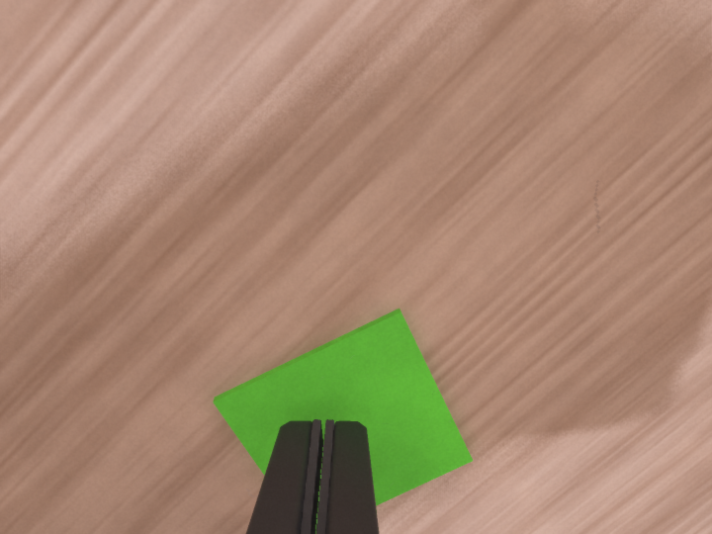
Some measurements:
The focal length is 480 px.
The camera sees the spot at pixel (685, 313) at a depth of 114 millimeters.
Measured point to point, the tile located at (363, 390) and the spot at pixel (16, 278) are 74 millimeters apart.
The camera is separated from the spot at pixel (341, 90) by 89 millimeters.
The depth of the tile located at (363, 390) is 108 millimeters.
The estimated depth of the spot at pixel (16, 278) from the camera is 93 millimeters.
